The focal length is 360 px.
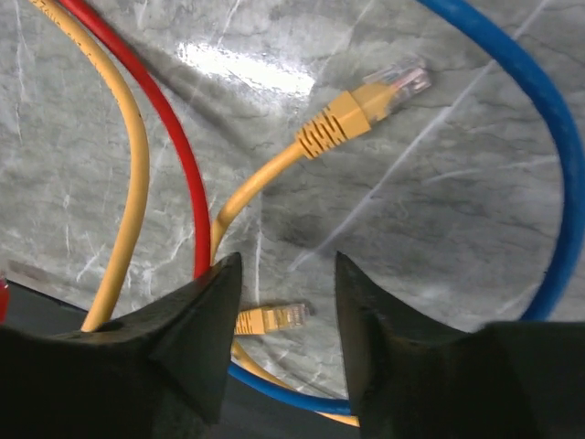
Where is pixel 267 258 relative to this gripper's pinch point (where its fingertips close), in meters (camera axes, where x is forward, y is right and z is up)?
(0.026, -0.010, -0.001)

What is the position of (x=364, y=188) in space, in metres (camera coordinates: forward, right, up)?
(0.141, 0.025, 0.011)

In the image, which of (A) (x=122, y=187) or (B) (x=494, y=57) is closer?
(B) (x=494, y=57)

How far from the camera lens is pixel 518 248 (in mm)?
136

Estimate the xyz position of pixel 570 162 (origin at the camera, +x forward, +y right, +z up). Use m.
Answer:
(0.099, 0.076, 0.015)

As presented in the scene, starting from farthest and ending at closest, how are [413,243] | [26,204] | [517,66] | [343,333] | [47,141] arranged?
1. [26,204]
2. [47,141]
3. [413,243]
4. [343,333]
5. [517,66]

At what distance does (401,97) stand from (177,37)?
0.083m

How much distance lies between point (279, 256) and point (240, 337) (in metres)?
0.074

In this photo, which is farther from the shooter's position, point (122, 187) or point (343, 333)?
point (122, 187)

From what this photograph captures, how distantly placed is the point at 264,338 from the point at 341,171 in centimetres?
12.0

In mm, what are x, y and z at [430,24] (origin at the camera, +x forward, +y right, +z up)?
(106, 39, 57)

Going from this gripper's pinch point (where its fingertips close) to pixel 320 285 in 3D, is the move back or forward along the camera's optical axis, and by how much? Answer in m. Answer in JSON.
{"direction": "forward", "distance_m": 0.026}

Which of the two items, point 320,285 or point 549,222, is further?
point 320,285

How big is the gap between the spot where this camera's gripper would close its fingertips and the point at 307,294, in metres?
0.039

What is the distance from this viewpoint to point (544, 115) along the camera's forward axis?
0.099 meters

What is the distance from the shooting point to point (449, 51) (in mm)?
108

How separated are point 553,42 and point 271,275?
0.464ft

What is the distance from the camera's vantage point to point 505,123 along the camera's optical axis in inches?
4.51

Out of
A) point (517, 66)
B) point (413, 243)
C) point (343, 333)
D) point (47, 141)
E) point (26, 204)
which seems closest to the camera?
point (517, 66)

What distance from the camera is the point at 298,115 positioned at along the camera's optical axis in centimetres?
13.3

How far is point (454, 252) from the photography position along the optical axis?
145 millimetres

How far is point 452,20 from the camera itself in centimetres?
9.7

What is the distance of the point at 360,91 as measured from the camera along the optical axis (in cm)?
11.2

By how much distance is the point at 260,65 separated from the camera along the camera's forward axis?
12.7 centimetres

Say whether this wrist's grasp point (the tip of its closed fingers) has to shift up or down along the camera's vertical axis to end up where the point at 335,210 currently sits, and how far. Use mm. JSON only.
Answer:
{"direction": "up", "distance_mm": 21}

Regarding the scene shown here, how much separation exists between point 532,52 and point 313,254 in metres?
0.109

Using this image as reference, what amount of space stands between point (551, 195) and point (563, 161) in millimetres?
26
